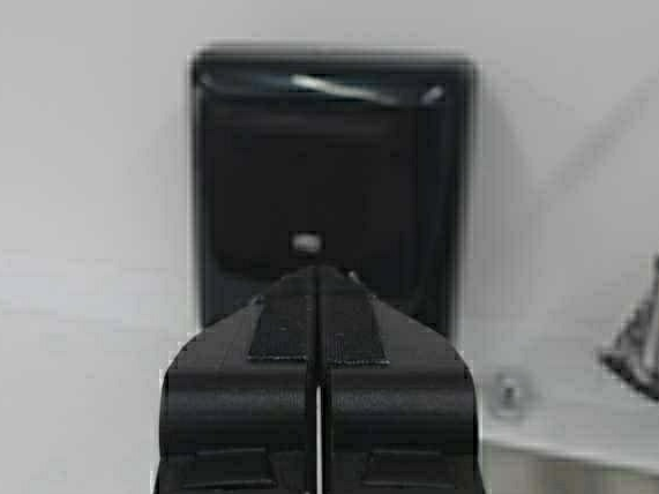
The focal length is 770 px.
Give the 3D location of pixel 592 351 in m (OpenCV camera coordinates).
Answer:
(0.313, 0.125, 0.910)

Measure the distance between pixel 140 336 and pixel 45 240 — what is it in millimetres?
199

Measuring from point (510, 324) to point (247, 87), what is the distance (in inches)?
16.94

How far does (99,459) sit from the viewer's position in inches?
32.00

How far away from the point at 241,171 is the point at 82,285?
431mm

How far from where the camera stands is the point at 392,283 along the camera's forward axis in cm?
79.2

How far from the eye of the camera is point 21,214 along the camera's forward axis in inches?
43.53

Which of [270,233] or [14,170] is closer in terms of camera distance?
[270,233]

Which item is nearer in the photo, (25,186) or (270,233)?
(270,233)

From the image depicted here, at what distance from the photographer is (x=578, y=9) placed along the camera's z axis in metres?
0.821

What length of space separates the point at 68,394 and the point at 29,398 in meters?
0.045

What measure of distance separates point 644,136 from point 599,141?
4.6cm

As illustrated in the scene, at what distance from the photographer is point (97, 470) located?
0.796 metres

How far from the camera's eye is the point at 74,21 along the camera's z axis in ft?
3.240

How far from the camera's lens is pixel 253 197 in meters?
0.805

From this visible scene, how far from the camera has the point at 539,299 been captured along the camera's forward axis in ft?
3.040

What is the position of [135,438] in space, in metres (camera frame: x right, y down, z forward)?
(-0.217, 0.214, 0.853)

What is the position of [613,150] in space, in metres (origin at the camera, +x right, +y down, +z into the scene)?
(0.314, -0.107, 0.852)

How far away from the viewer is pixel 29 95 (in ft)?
3.413

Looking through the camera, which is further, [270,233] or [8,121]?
[8,121]

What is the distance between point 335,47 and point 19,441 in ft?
1.878
